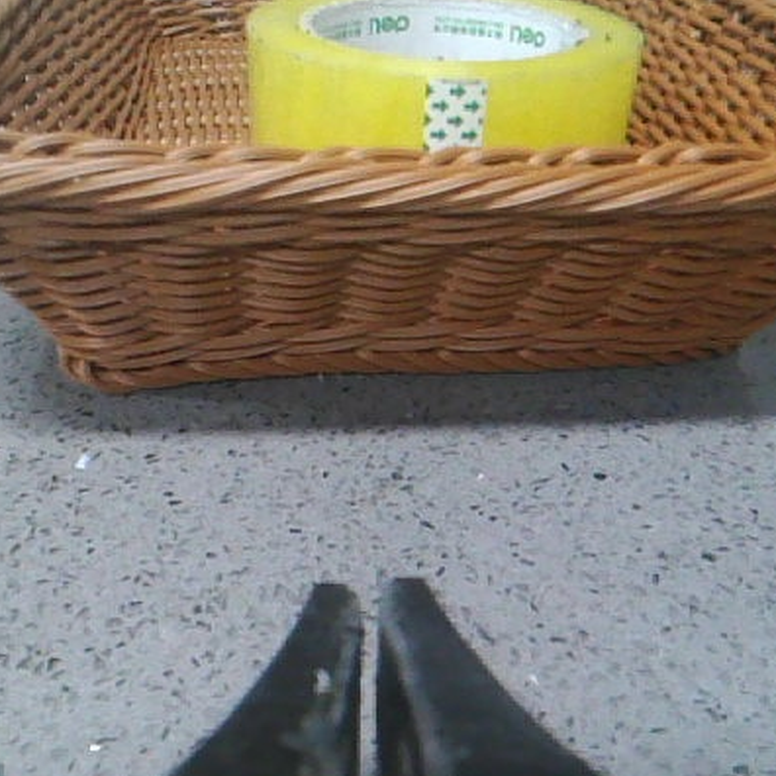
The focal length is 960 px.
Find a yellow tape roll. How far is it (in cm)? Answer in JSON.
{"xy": [443, 71], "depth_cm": 23.4}
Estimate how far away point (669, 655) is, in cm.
17.4
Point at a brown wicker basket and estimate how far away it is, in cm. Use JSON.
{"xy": [406, 263], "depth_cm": 20.2}
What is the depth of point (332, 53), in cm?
24.5
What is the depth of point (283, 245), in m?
0.195
